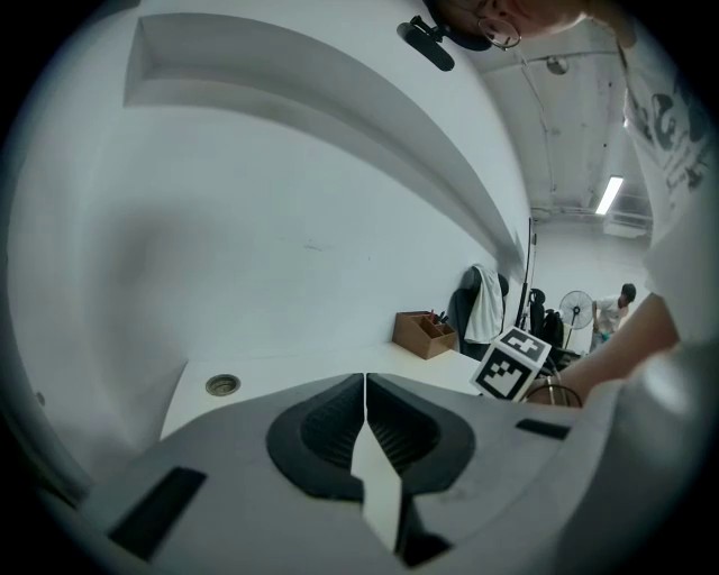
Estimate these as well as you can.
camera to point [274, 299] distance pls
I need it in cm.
Around 36 centimetres

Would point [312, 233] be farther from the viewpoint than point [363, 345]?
No

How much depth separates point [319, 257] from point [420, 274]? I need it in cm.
Around 24 centimetres

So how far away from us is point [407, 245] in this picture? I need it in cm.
Around 57 centimetres

